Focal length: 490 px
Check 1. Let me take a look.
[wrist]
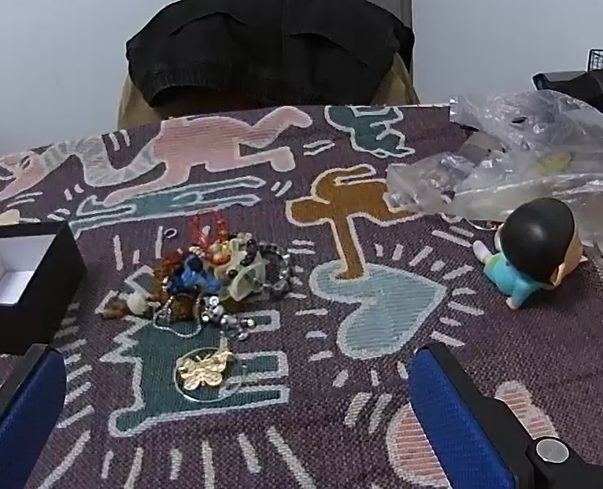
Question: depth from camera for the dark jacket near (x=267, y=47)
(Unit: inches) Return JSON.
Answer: {"estimate_in": 30.8}

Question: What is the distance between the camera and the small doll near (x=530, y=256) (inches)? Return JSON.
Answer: {"estimate_in": 13.0}

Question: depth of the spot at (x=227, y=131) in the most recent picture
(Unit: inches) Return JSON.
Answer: {"estimate_in": 24.4}

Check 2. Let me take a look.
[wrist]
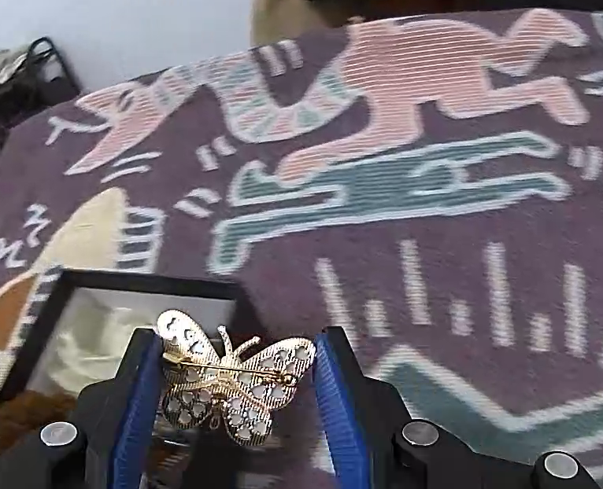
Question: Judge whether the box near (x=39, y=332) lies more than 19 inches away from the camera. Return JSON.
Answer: {"estimate": false}

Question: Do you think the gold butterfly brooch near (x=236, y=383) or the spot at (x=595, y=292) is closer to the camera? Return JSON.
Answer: {"estimate": "gold butterfly brooch near (x=236, y=383)"}

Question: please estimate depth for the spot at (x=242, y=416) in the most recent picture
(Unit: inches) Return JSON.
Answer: {"estimate_in": 4.4}

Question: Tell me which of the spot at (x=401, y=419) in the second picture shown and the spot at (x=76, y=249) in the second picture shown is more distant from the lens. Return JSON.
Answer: {"estimate": "spot at (x=76, y=249) in the second picture shown"}

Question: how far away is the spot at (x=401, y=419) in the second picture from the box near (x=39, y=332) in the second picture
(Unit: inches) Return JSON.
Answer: {"estimate_in": 7.6}

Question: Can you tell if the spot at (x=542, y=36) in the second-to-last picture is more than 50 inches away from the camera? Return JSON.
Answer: {"estimate": false}

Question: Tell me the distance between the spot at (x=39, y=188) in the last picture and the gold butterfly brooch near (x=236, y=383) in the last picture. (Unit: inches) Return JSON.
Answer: {"estimate_in": 14.1}

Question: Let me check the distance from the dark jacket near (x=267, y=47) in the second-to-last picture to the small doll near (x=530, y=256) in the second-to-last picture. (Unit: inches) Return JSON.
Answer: {"estimate_in": 24.1}

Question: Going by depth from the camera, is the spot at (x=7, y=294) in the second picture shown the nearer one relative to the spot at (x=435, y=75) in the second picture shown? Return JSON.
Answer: {"estimate": true}

